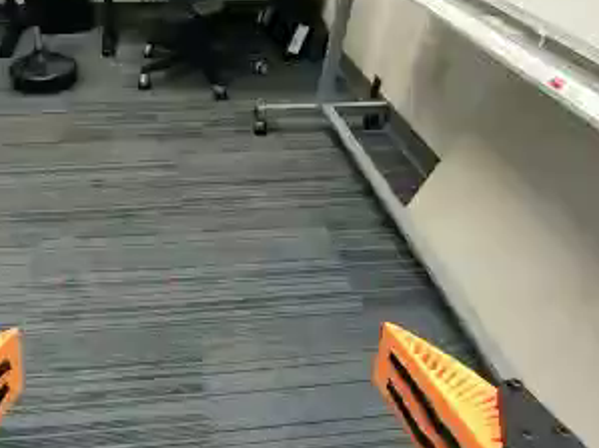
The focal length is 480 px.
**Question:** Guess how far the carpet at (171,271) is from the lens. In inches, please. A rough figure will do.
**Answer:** Its depth is about 51 in.

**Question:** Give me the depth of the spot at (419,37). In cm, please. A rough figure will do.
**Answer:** Close to 187 cm.

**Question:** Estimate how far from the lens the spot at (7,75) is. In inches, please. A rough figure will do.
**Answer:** Looks like 82 in.

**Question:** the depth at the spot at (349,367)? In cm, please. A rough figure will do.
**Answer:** 118 cm, roughly.

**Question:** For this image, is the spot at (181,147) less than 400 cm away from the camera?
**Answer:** yes

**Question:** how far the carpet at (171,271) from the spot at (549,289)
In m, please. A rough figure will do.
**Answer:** Looks like 0.88 m.

